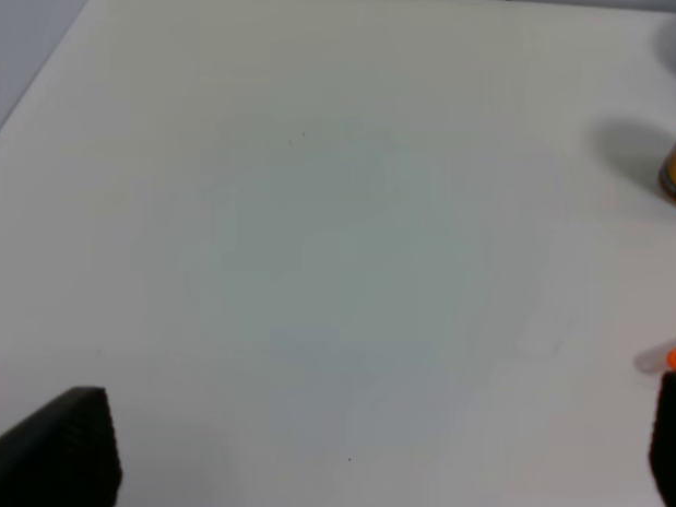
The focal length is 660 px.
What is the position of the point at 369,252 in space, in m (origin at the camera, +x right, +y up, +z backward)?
(0.020, 0.000, -0.426)

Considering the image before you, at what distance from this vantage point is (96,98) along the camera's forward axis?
20.95 inches

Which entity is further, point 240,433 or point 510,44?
point 510,44

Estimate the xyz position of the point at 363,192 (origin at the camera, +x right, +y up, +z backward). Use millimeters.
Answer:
(17, 42, -461)

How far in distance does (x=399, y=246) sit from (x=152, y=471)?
7.80 inches

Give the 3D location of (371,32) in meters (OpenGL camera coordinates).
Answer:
(0.030, 0.197, -0.593)

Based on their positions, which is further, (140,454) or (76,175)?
(76,175)

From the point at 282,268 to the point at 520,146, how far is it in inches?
8.03

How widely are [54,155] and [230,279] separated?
182 mm

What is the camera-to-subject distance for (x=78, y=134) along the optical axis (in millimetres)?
503

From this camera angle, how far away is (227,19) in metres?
0.606

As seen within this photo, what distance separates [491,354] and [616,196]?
0.162 meters

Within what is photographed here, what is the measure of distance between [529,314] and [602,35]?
324mm

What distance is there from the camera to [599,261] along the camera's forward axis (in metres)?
0.419

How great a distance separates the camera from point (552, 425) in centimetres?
34.9

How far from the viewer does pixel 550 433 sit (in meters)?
0.347

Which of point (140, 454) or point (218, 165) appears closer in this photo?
point (140, 454)

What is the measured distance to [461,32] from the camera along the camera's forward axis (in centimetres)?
59.3

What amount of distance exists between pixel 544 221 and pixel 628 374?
4.60 inches

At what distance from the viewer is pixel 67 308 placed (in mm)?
399

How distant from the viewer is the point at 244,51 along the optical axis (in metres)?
0.572
